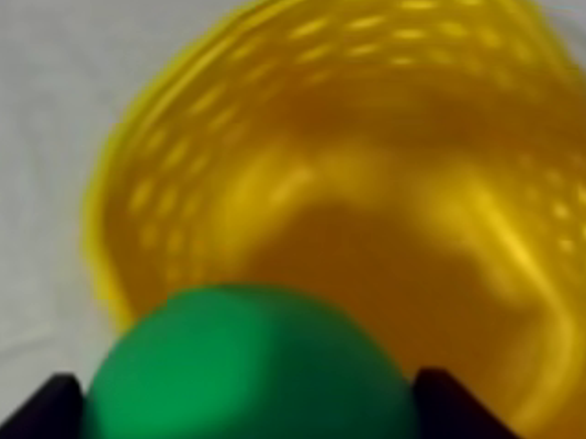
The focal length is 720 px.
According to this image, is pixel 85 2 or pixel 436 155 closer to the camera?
pixel 436 155

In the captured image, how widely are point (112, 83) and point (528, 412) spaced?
0.870 ft

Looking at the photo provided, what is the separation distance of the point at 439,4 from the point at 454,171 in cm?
9.1

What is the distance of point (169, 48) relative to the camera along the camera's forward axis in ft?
1.194

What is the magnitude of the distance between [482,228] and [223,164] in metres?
0.122

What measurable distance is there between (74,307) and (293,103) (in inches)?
6.07

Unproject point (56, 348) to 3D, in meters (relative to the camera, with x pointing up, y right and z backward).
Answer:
(-0.067, -0.124, -0.356)

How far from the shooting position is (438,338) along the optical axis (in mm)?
319

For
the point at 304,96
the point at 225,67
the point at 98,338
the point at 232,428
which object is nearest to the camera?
the point at 232,428

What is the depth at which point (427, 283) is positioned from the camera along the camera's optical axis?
0.323m

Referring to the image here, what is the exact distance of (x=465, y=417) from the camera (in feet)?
0.333

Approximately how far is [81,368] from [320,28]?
20.9 centimetres

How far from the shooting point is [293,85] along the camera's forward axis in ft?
0.994

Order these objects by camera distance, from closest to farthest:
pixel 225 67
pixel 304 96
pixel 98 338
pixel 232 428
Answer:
pixel 232 428, pixel 225 67, pixel 304 96, pixel 98 338

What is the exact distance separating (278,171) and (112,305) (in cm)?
12.8

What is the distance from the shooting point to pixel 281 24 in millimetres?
258

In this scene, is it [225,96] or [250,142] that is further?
[250,142]

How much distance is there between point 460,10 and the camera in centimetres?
25.7

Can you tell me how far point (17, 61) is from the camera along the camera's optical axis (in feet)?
1.244

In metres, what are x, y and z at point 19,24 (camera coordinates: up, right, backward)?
(0.114, -0.158, -0.382)

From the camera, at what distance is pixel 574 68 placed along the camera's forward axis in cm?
22.3

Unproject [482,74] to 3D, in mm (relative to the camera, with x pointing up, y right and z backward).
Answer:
(59, 77, -280)

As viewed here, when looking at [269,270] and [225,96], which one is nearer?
[225,96]
